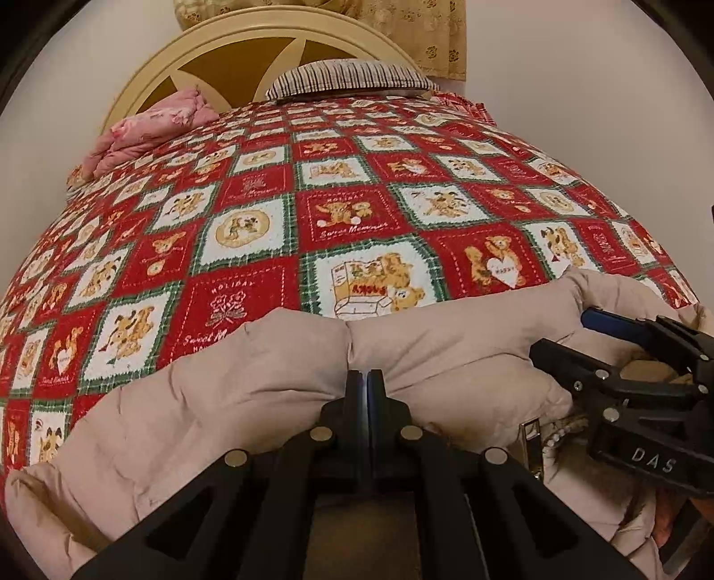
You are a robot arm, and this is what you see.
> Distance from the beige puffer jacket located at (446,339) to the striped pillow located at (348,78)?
roughly 1.088 metres
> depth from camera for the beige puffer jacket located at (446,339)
roughly 0.138 metres
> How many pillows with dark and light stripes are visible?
One pillow
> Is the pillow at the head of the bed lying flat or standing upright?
The pillow is lying flat on the bed.
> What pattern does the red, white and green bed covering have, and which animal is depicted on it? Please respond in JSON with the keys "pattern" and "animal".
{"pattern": "checked patchwork squares", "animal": "teddy bear"}
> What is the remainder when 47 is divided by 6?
The remainder is 5.
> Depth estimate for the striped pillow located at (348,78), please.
roughly 0.760 metres
